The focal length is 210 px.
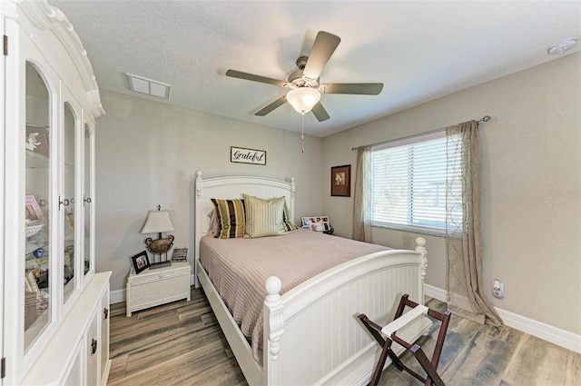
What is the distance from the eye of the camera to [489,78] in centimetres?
210

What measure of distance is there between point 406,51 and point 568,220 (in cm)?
195

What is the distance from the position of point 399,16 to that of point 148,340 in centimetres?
313

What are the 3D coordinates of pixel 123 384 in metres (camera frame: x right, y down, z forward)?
(-1.13, 1.29, 1.42)

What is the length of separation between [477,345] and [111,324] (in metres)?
3.35

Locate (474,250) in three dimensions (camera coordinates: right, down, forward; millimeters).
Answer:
(1911, 595, 2189)

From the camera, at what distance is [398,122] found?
2.93 metres

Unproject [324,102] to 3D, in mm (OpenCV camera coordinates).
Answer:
(426, -1135, 2633)

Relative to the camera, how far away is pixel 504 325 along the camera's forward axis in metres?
2.05

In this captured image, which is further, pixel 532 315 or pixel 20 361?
pixel 532 315

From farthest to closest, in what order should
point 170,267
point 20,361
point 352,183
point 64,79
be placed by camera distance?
point 352,183 > point 170,267 > point 64,79 > point 20,361

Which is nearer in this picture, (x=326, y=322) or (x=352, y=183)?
(x=326, y=322)

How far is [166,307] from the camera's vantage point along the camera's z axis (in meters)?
2.32

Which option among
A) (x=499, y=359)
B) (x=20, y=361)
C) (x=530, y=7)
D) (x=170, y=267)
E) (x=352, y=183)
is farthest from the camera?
(x=352, y=183)

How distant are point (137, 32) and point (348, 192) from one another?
3.25 metres

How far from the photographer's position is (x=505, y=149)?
207cm

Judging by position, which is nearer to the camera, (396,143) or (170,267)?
(170,267)

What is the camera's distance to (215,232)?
2.74 metres

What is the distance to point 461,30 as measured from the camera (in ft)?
4.80

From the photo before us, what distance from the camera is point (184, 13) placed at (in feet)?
4.41

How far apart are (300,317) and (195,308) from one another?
1718 mm

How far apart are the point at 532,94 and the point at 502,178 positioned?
0.77 metres

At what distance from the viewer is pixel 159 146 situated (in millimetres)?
2637
